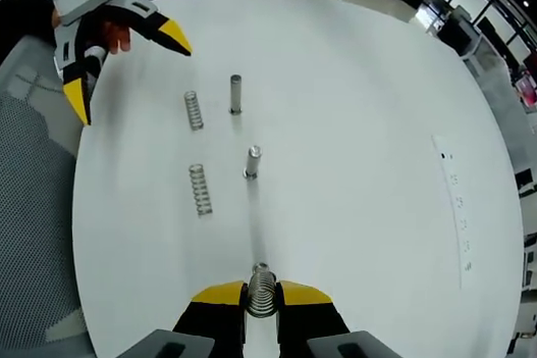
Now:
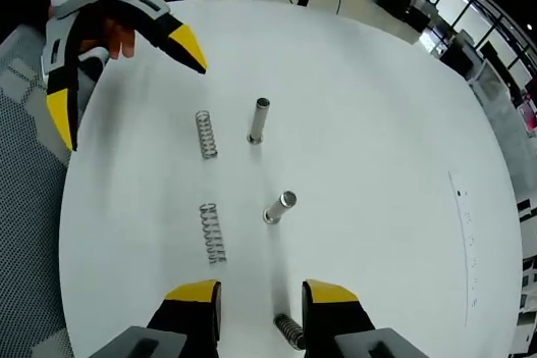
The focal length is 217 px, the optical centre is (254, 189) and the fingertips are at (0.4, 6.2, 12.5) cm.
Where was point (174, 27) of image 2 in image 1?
[162, 22]
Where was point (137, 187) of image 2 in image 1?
[138, 159]
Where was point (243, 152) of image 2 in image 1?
[225, 122]
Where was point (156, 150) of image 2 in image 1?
[153, 127]
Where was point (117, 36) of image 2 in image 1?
[115, 34]
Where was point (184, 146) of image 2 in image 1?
[176, 122]
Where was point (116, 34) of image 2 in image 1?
[114, 33]
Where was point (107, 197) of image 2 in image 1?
[114, 170]
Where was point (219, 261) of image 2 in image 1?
[206, 213]
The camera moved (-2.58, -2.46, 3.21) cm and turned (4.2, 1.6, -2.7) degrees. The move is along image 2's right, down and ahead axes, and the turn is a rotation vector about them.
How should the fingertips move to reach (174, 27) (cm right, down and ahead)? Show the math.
In image 1: (162, 22)
Lens distortion: too large to triangulate
Depth ≈ 13.4 cm
Right of the camera ≈ -6.6 cm
Down from the camera ≈ -13.6 cm
From the fingertips = (right, down, depth) − fingertips = (-6.6, -13.6, 13.4) − (0.4, 6.2, 12.5) = (-7.0, -19.8, 0.9) cm
Between the fingers? no
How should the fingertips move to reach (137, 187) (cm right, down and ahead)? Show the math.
In image 1: (138, 159)
Lens distortion: too large to triangulate
Depth ≈ 19.0 cm
Right of the camera ≈ -11.5 cm
Down from the camera ≈ -0.2 cm
From the fingertips = (right, down, depth) − fingertips = (-11.5, -0.2, 19.0) − (0.4, 6.2, 12.5) = (-11.9, -6.4, 6.5) cm
Between the fingers? no
